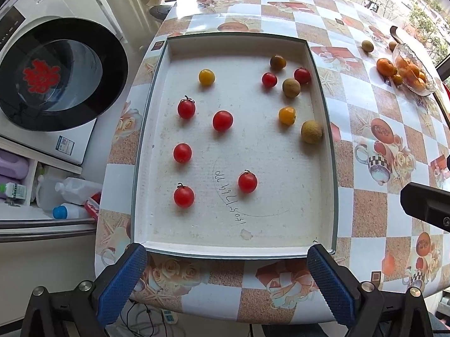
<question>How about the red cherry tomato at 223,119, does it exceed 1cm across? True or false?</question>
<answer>true</answer>
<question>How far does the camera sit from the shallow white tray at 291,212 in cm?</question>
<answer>around 20.7cm</answer>
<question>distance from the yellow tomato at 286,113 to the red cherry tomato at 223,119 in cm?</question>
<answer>around 7.3cm</answer>
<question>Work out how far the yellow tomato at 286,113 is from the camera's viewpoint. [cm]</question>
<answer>around 20.5cm</answer>
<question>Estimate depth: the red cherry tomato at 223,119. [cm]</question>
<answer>around 20.5cm</answer>
